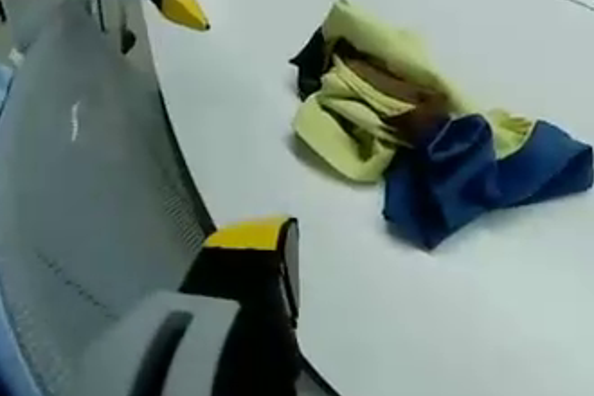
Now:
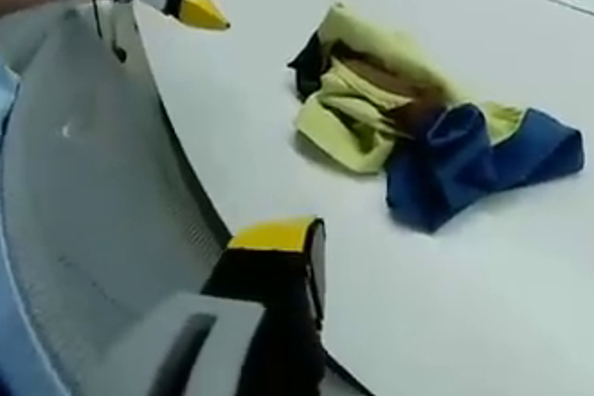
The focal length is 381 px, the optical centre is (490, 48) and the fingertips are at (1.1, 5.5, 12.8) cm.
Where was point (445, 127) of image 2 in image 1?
[448, 139]
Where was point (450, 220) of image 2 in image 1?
[449, 237]
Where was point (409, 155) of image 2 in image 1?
[409, 166]
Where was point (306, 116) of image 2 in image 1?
[304, 117]
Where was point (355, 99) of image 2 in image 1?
[355, 103]
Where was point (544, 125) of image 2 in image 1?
[554, 139]
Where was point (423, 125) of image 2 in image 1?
[426, 136]
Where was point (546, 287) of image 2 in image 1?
[546, 312]
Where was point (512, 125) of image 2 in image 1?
[520, 137]
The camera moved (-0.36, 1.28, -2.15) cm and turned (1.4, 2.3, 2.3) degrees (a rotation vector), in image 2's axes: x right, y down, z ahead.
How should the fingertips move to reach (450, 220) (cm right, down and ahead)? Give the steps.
Same point in image 1: (449, 237)
Lens distortion: too large to triangulate
Depth by eye ≈ 26.1 cm
Right of the camera ≈ -2.9 cm
Down from the camera ≈ 12.7 cm
Offset = (right, down, depth) - fingertips = (-2.9, 12.7, 26.1) - (1.1, 5.5, 12.8) = (-4.0, 7.2, 13.3) cm
Between the fingers? no
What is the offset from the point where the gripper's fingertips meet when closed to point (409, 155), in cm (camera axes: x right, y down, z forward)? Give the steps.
Same point in image 1: (409, 166)
Lens distortion: small
Corrected for the turn = (409, 166) rotated by (-1.4, -2.3, -2.3) degrees = (397, 181)
Disparity in y = 181 - 155 = 26 px
Pixels from centre = 181 - 48 = 133 px
Depth = (focal length · move down - pixels from centre · move ahead) / disparity = (381 · 1.28 - 133 · (-2.15)) / 26 = (487.68 - (-285.95)) / 26 = 773.63 / 26 = 29.8 cm
Right of the camera ≈ -6.6 cm
Down from the camera ≈ 8.7 cm
Offset = (right, down, depth) - fingertips = (-6.6, 8.7, 29.8) - (1.1, 5.5, 12.8) = (-7.7, 3.2, 17.0) cm
Between the fingers? no
